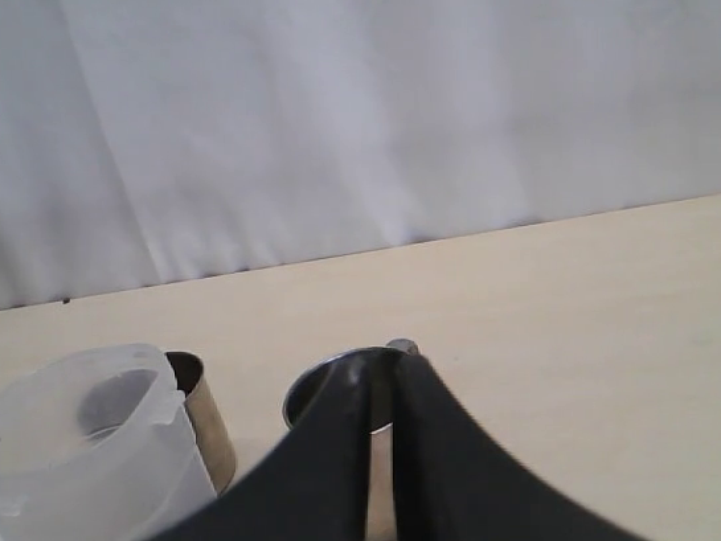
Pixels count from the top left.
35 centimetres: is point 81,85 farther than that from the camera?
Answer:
yes
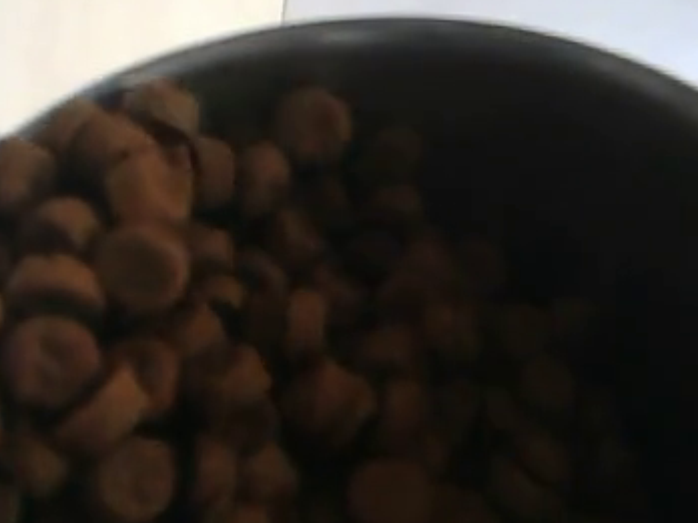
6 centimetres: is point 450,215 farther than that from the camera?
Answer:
yes
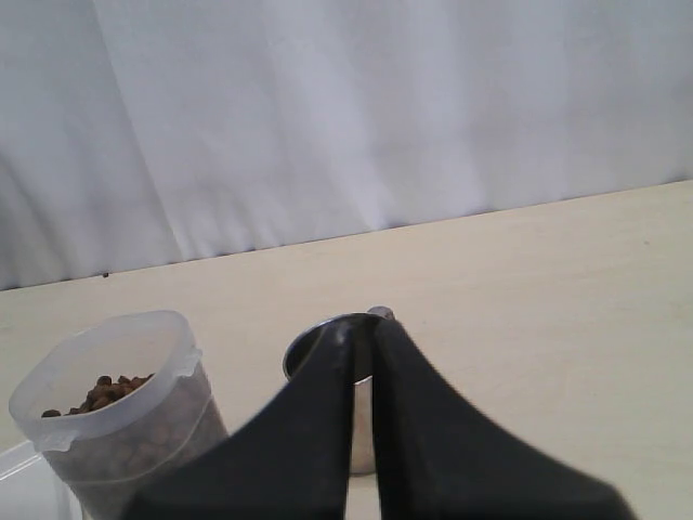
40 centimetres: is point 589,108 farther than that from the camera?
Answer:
yes
